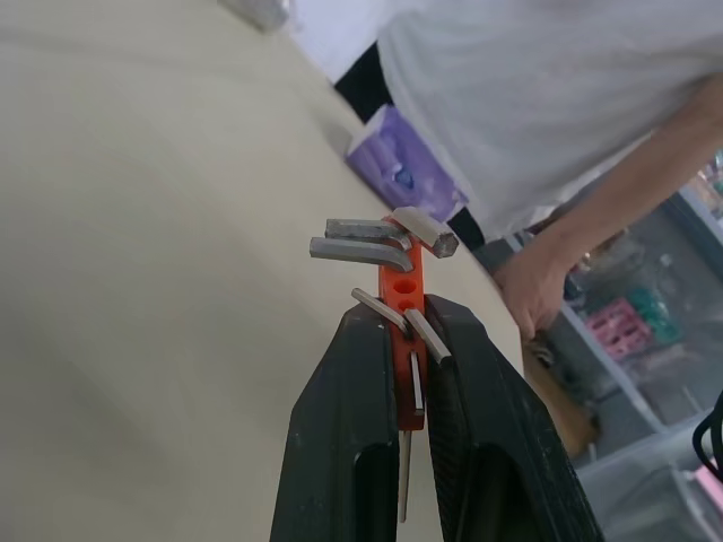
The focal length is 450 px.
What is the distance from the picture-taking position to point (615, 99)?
60.9 cm

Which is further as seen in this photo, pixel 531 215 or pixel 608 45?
pixel 531 215

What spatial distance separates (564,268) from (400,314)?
1.907 feet

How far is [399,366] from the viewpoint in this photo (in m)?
0.081

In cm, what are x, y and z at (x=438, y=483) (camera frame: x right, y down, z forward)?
(1.2, 3.4, 7.2)

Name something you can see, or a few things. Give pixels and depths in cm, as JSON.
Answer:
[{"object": "white shirt", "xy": [543, 92], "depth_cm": 64.1}, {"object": "holder", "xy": [401, 277], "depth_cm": 9.4}, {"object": "purple packet", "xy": [394, 169], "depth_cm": 50.0}]

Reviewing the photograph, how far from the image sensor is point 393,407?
0.064 m

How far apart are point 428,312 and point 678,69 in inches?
26.48

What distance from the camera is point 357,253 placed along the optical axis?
92 mm

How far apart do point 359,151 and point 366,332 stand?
1.380 ft

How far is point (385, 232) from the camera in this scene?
9.6cm

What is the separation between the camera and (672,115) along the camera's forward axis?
23.06 inches

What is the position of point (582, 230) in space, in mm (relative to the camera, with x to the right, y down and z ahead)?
(290, -56, 588)

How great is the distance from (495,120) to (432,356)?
0.688 meters

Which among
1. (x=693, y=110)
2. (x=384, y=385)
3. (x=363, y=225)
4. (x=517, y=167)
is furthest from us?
(x=517, y=167)

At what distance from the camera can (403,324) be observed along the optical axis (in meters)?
0.084

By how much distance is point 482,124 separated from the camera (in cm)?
69.9

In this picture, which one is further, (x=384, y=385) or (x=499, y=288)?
(x=499, y=288)
